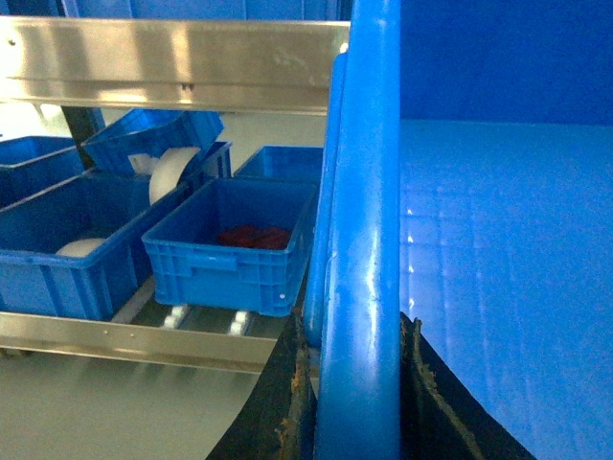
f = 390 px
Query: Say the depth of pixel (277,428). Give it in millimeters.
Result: 63 mm
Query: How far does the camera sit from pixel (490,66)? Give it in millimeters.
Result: 256 mm
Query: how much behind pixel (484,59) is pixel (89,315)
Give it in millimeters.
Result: 549 mm
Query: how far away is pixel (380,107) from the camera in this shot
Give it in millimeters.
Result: 106 mm
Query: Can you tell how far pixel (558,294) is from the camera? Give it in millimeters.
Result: 243 mm
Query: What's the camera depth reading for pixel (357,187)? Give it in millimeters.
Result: 94 mm
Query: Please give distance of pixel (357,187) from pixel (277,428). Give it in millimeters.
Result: 56 mm
